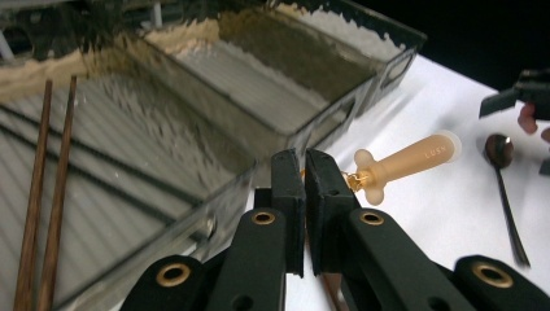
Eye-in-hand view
Q1. Which is further into the scene, the surface at (100, 267) or the surface at (51, 175)?
A1. Of the surface at (100, 267) and the surface at (51, 175), the one sitting further away is the surface at (51, 175).

Q2. Say whether the surface at (167, 92) sits closer to the lens than the surface at (510, 249) does. Write 1 for yes and 0 for no.
A2. 1

Q3. Say how far the surface at (167, 92) is from the surface at (100, 267). Answer in inches.
A3. distance from the surface at (167, 92) to the surface at (100, 267) is roughly 4.9 in

Q4. From where this photo was taken, how far away is the surface at (506, 232) in inches?
A4. The camera is separated from the surface at (506, 232) by 10.5 in.

Q5. whats closer to the camera the surface at (345, 196) or the surface at (113, 135)
A5. For the surface at (345, 196) versus the surface at (113, 135), closer to the camera is the surface at (345, 196).

